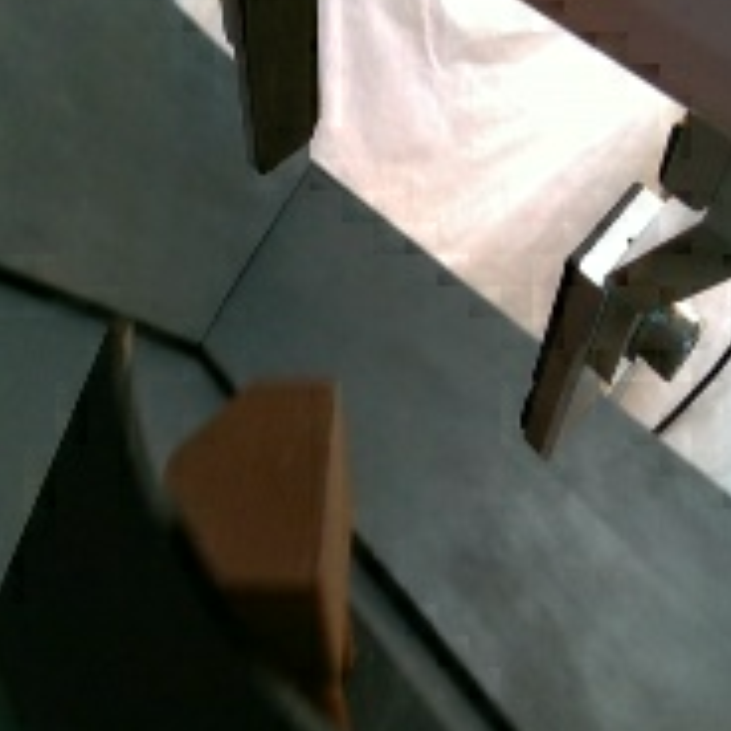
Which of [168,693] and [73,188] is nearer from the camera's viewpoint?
[168,693]

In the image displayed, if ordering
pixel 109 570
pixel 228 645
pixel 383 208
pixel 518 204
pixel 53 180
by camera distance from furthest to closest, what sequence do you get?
pixel 383 208, pixel 518 204, pixel 53 180, pixel 109 570, pixel 228 645

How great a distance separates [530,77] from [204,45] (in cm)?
32.9

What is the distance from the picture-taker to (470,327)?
482mm

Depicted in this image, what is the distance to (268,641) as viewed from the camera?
0.427 feet

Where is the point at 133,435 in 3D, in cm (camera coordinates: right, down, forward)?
(-5.6, 1.3, 15.0)

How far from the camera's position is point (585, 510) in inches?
15.14

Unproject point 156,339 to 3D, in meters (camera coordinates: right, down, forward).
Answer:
(-0.146, -0.014, 0.436)

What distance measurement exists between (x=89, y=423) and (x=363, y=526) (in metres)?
0.236

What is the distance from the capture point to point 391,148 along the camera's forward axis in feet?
2.336

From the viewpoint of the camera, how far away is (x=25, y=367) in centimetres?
29.3

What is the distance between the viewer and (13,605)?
6.43 inches

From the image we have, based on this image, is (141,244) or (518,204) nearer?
(141,244)

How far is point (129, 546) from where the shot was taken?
0.143 metres

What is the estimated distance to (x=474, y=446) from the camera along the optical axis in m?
0.412

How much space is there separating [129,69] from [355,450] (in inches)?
10.02

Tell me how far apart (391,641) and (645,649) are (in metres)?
0.139

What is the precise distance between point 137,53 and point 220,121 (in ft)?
0.272

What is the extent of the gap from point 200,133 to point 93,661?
0.399 meters

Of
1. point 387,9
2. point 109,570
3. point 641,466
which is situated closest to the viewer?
point 109,570

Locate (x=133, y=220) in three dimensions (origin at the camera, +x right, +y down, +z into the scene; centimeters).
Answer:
(-15.8, -7.4, 42.2)

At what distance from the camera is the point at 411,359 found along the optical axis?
0.459m
